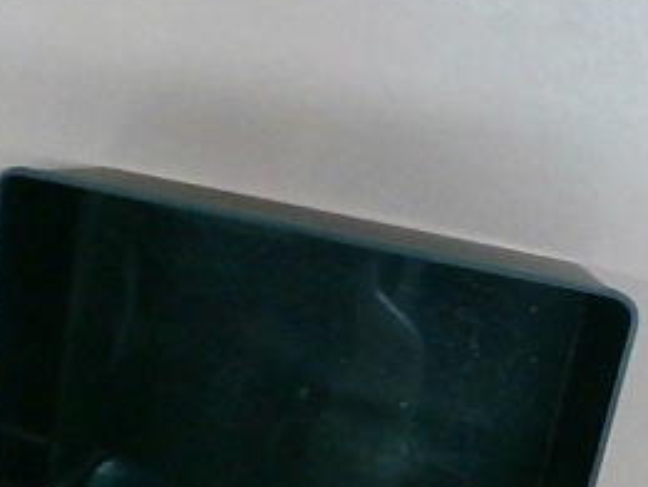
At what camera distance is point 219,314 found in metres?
0.55

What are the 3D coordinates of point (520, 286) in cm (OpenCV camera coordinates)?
(10.6, 2.4, 51.7)

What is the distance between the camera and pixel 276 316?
0.55 metres

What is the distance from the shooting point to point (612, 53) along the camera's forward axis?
51.4cm

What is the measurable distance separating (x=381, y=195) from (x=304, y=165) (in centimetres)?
4.7

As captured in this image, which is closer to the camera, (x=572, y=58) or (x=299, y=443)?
(x=572, y=58)

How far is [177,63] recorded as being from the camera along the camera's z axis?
0.56 metres

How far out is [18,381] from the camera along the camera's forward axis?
1.669 ft

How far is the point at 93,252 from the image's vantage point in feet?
1.81

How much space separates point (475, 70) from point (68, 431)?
0.31 meters

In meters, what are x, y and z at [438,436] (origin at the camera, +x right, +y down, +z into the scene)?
(0.065, 0.109, 0.545)

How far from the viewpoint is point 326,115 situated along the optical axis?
0.55 metres

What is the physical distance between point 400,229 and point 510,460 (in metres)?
0.14

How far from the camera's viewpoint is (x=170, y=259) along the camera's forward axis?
1.795 feet

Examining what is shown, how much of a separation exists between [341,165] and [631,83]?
16.6 cm

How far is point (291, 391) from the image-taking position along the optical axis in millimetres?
553

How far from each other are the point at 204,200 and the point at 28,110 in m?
0.16

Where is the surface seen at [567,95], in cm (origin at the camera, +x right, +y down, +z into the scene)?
(13.3, -8.1, 52.2)

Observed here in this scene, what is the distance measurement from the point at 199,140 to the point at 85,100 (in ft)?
0.24

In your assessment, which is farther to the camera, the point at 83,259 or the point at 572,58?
the point at 83,259
